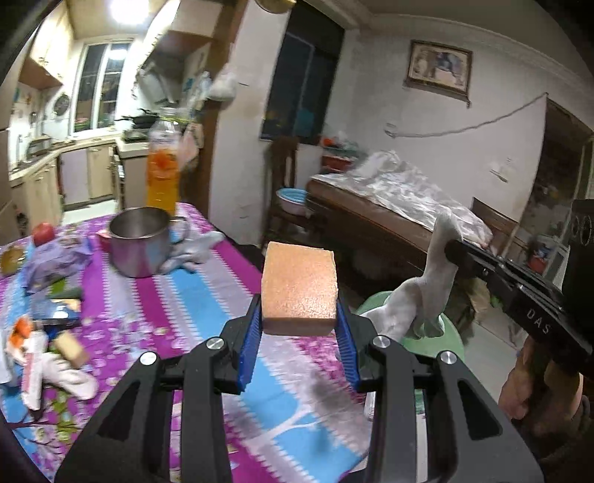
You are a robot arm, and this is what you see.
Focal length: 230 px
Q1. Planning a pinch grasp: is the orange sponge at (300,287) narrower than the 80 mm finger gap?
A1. yep

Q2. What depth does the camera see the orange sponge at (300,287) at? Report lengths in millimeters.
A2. I'd estimate 110 mm.

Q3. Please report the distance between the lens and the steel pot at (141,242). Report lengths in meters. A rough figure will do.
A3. The steel pot at (141,242) sits about 0.31 m away.

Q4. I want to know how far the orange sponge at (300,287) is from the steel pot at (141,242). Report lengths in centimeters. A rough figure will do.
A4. It comes to 34 cm.

